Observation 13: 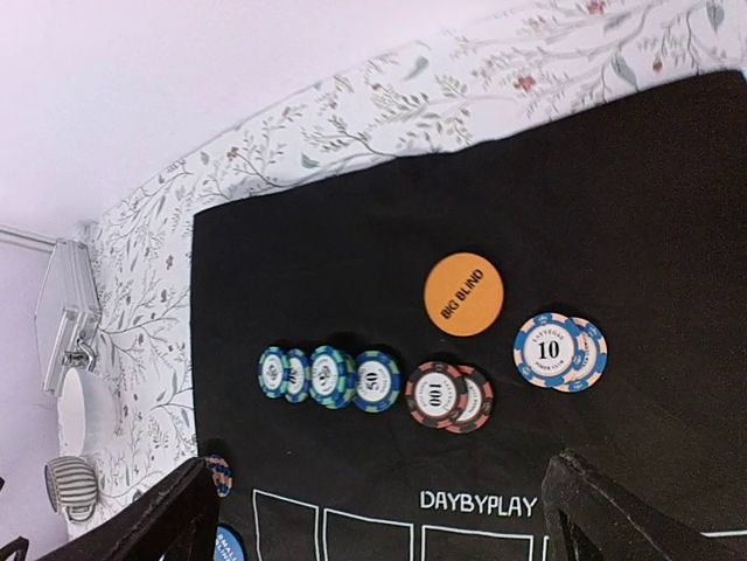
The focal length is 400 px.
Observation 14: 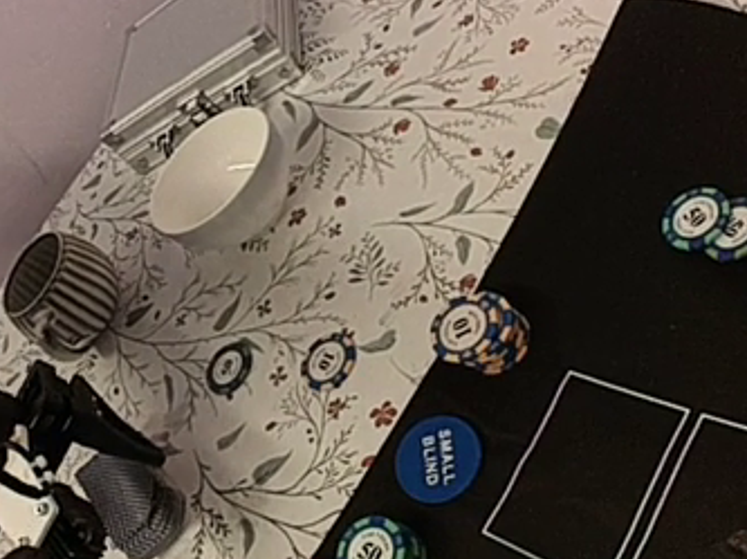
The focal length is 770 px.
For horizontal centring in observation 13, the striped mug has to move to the right.
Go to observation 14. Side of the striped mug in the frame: left.
